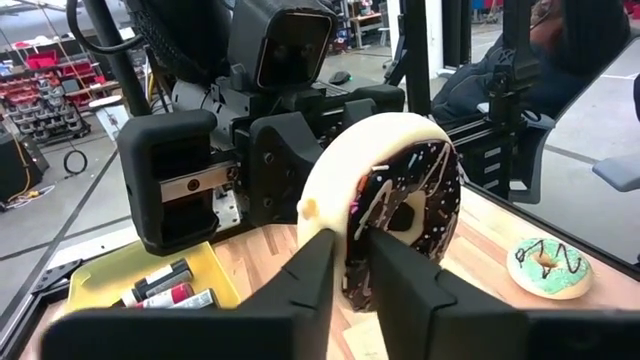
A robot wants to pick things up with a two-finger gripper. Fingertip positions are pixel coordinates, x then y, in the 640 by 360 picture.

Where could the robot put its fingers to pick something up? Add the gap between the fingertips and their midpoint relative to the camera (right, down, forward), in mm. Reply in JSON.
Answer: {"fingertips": [[503, 262], [597, 286]], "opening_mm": 90, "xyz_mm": [260, 105, 373]}

